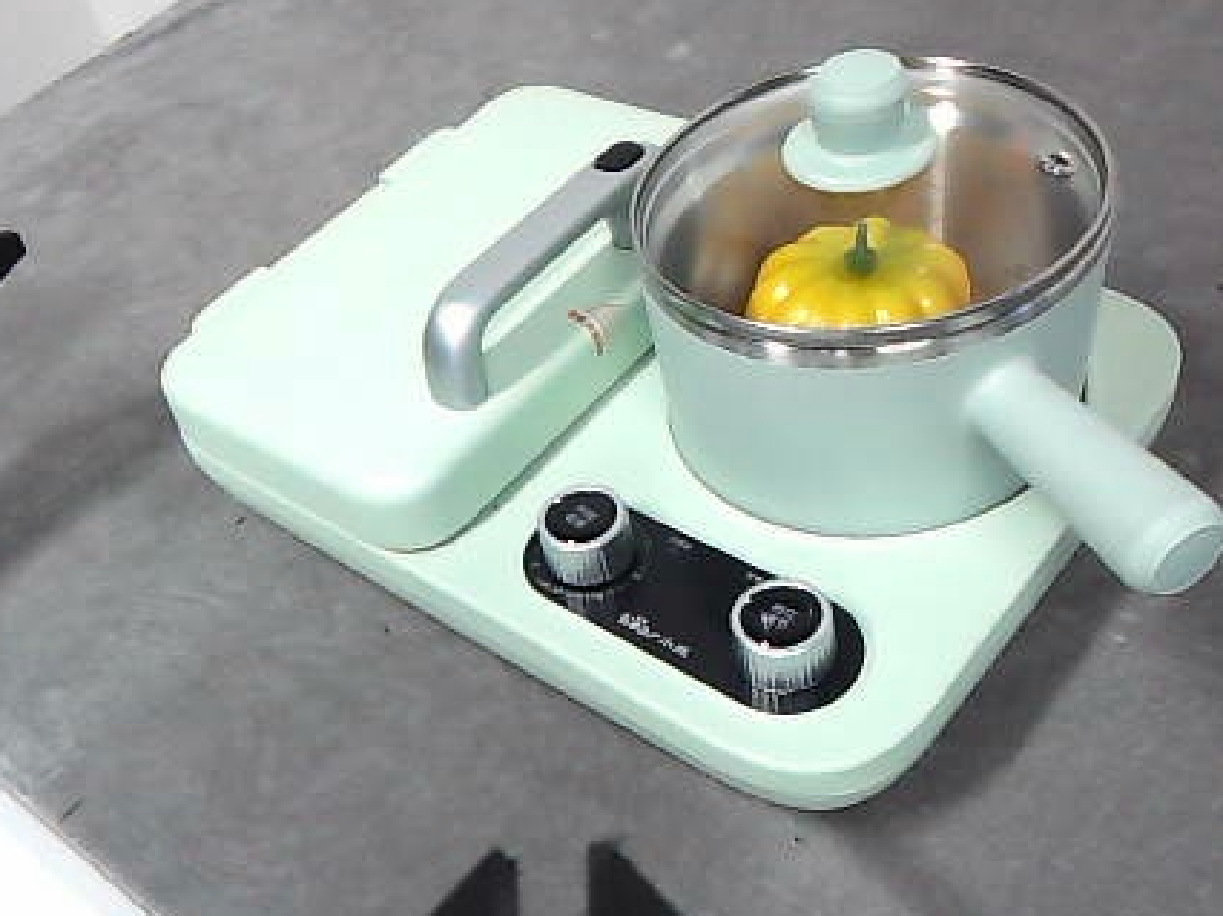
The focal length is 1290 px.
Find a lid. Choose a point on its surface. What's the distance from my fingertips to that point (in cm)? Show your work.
Where the fingertips would meet: pixel (556, 892), depth ≈ 12.3 cm
Lid: pixel (960, 153), depth ≈ 46.2 cm
Forward = object depth − fingertip depth = 46.2 − 12.3 = 33.9 cm
Right of the fingertips ≈ 14.6 cm
Down from the fingertips ≈ -18.2 cm
Distance = √(forward² + right² + down²) = √(33.9² + 14.6² + (-18.2)²) = 41.2 cm
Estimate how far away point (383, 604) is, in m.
0.56
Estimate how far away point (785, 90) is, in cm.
47.0
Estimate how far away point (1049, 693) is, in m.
0.47
